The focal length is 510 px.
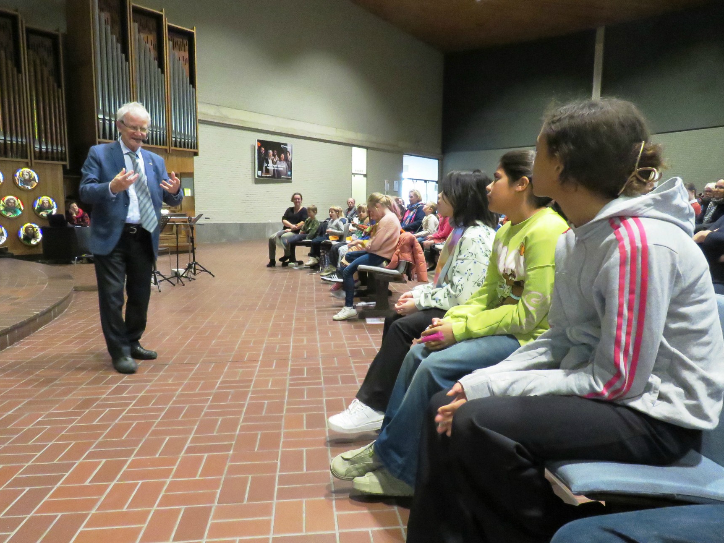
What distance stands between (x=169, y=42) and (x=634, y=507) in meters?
12.1

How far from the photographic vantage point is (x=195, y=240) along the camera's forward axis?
12048 millimetres

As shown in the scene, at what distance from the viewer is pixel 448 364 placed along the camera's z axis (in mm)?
1788

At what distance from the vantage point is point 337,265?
7602mm

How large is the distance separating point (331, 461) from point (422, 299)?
84 centimetres

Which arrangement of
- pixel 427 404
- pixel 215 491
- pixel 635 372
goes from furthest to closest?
pixel 215 491 → pixel 427 404 → pixel 635 372

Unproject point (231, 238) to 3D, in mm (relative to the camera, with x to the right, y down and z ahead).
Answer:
(-3500, -869, 13501)

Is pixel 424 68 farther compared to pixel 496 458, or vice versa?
pixel 424 68

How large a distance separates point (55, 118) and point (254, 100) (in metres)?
5.53

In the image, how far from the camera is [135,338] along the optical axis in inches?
147

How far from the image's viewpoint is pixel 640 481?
1.15 meters

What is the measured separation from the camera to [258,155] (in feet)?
45.6

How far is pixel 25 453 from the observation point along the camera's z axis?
231 centimetres

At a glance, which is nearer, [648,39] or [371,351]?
[371,351]

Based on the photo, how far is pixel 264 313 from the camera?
5.26 metres

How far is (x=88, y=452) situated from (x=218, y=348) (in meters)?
1.70

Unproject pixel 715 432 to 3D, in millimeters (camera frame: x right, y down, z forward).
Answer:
(907, 413, 1334)

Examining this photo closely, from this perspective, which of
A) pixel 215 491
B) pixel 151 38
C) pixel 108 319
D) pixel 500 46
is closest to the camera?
pixel 215 491

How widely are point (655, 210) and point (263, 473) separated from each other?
1.77 m

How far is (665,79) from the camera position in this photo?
1570 centimetres

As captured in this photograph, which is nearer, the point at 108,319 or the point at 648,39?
the point at 108,319

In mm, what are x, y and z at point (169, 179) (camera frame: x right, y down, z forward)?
(-1407, -670, 3674)

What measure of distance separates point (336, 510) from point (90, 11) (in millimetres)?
10536
